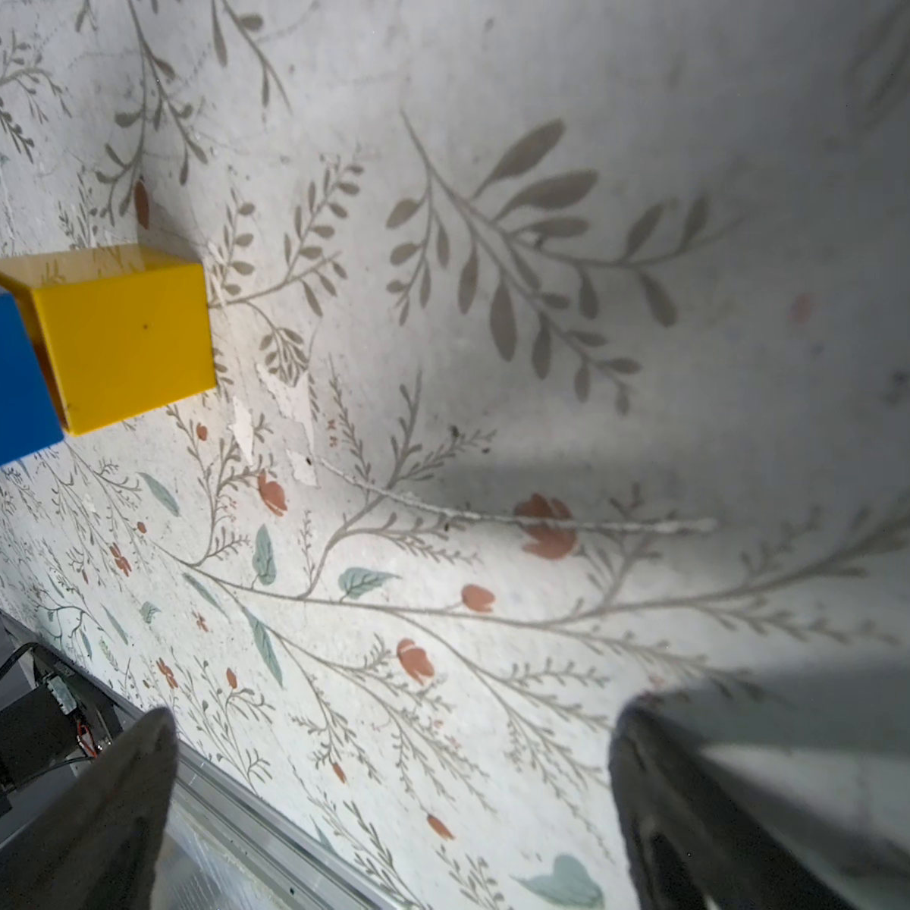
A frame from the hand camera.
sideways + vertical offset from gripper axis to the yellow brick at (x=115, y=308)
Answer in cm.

6.5 centimetres to the left, 6.2 centimetres up

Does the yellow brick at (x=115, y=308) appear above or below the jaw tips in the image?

above

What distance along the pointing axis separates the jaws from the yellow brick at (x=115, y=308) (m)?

0.053 metres

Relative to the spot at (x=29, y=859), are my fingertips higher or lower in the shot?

higher

